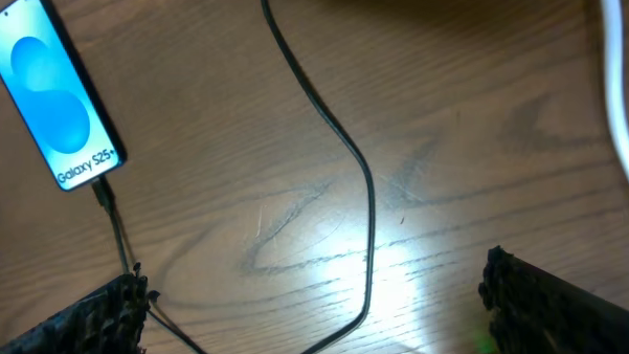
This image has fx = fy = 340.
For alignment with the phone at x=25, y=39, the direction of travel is left.
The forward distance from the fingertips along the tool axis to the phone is 22.9 centimeters.
